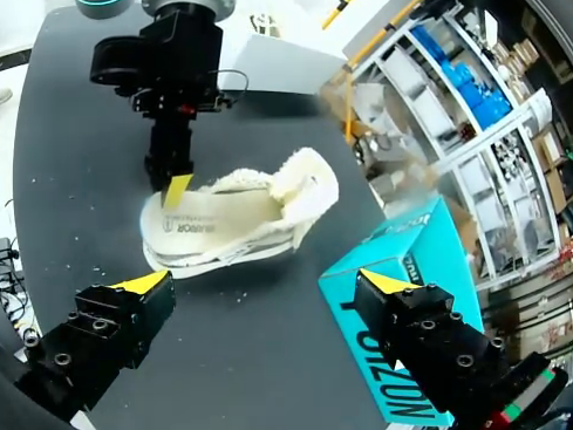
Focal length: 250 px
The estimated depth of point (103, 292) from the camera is 66mm.
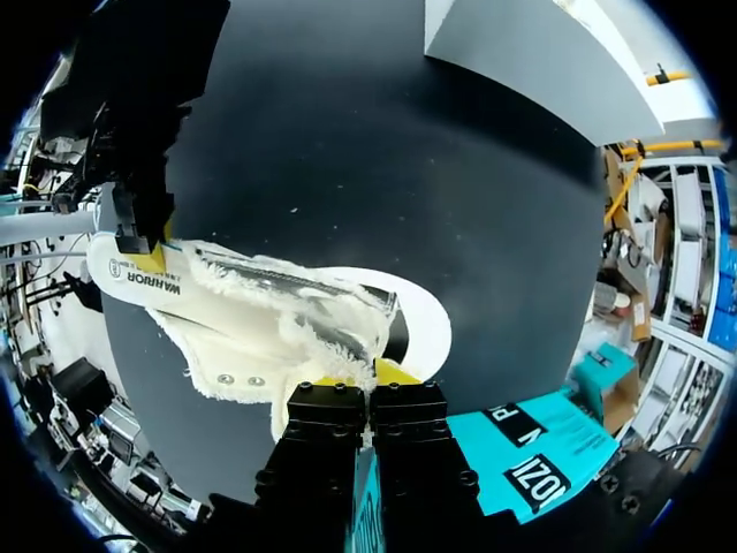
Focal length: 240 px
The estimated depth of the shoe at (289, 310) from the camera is 113mm.
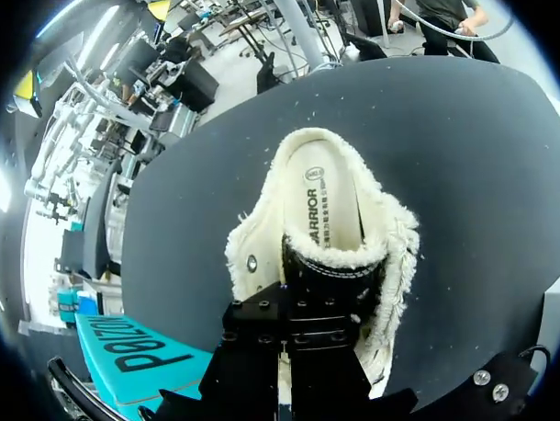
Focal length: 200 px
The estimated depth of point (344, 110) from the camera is 203mm.
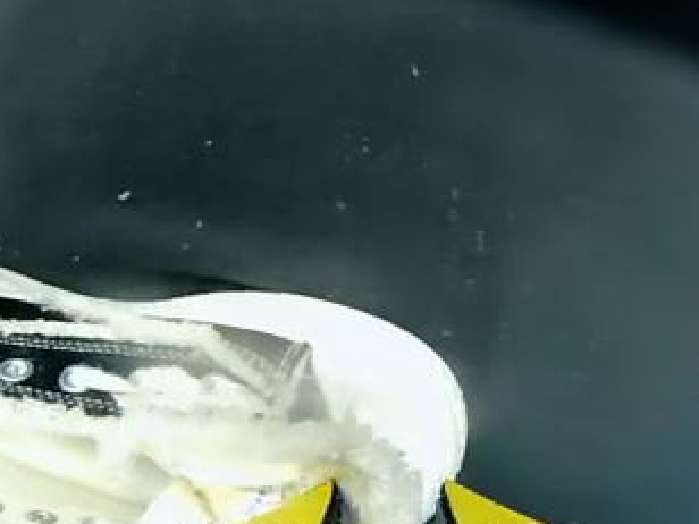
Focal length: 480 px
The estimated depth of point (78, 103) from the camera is 175mm.
